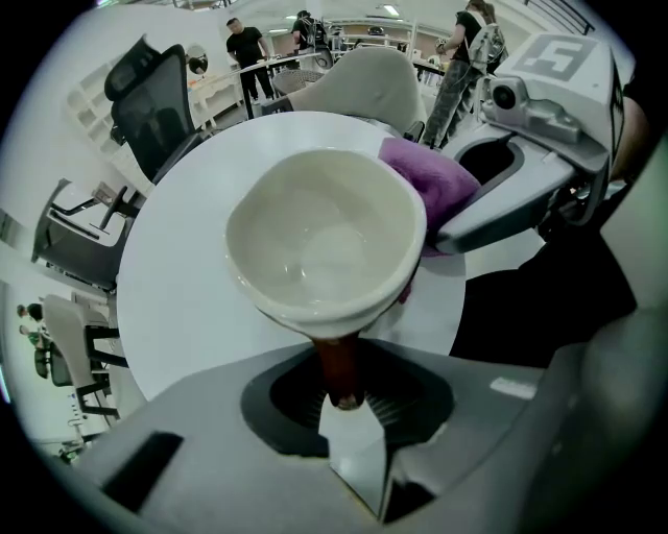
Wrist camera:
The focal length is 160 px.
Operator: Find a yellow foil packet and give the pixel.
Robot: not in frame
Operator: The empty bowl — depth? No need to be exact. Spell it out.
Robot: twelve centimetres
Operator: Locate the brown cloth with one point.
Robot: not in frame
